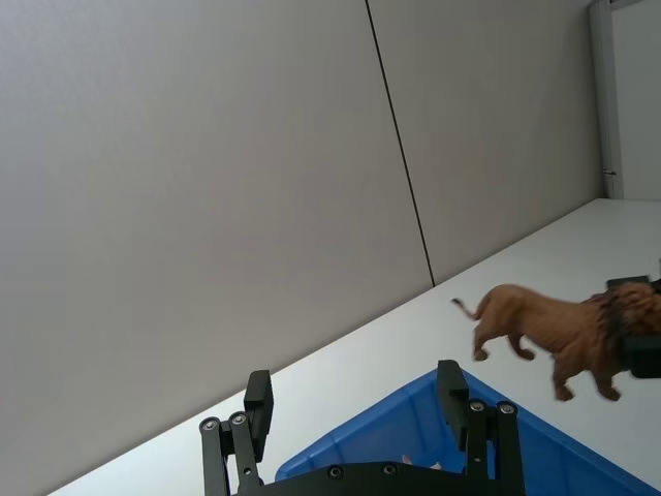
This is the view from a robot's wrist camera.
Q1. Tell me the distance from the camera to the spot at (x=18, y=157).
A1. 40.3 centimeters.

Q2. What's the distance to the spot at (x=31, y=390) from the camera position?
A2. 43.2 centimeters.

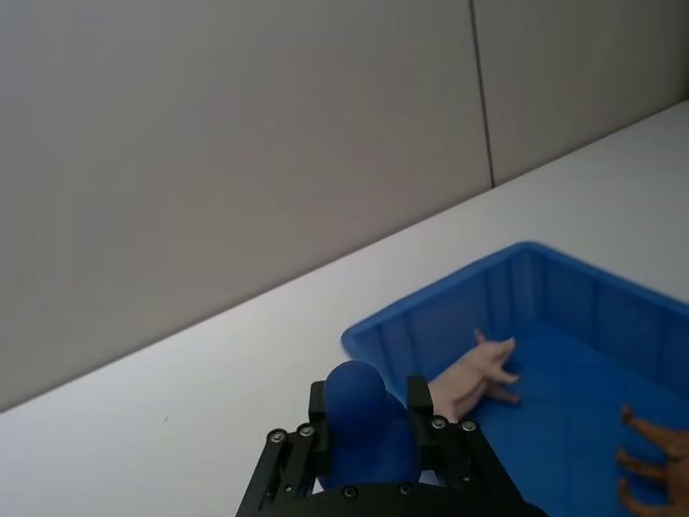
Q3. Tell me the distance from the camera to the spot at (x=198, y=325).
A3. 48.8 centimeters.

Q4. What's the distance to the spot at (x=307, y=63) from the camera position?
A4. 46.5 centimeters.

